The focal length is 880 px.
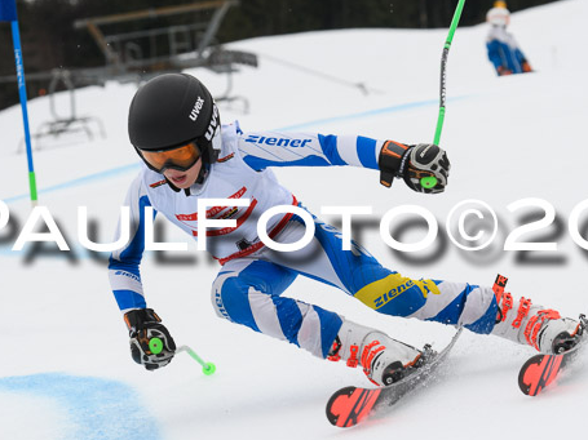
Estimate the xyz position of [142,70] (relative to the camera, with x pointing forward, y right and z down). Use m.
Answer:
(14.70, -2.52, -2.50)

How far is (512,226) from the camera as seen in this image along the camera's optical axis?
193 inches

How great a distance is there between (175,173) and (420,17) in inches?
1866

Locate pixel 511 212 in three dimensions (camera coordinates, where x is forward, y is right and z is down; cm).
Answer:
(506, 127, -4)

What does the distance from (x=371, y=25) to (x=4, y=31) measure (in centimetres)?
1734

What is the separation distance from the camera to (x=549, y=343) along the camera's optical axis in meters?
2.78

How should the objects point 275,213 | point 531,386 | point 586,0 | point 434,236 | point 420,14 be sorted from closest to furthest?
point 531,386 < point 275,213 < point 434,236 < point 586,0 < point 420,14

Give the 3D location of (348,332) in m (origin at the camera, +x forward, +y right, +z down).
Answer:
(2.90, 0.18, 0.37)

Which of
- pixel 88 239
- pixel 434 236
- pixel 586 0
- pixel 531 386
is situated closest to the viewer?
pixel 531 386

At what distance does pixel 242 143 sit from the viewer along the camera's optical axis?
300cm

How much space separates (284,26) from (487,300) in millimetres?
41958

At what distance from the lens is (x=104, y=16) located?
42.2 m

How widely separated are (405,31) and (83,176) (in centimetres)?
1587

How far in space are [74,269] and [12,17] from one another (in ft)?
6.44

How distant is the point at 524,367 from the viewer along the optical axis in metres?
2.64

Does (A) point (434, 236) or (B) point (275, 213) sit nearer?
(B) point (275, 213)

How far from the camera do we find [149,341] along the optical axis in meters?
2.97

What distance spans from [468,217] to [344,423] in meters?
2.72

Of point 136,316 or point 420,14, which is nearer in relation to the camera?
point 136,316

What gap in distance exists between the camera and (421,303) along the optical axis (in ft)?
9.64

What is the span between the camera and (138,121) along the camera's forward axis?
2.74 meters

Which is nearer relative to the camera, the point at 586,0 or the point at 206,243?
the point at 206,243

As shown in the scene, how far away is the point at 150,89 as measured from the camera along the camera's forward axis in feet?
9.08
